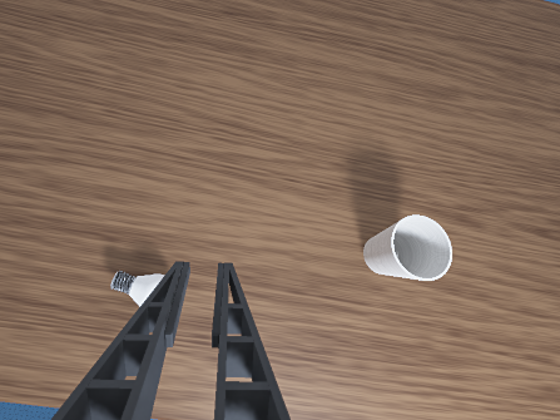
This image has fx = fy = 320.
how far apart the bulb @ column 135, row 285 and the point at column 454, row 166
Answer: 56.1cm
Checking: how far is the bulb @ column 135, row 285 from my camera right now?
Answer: 39.1cm
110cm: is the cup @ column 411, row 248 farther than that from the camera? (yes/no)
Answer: no
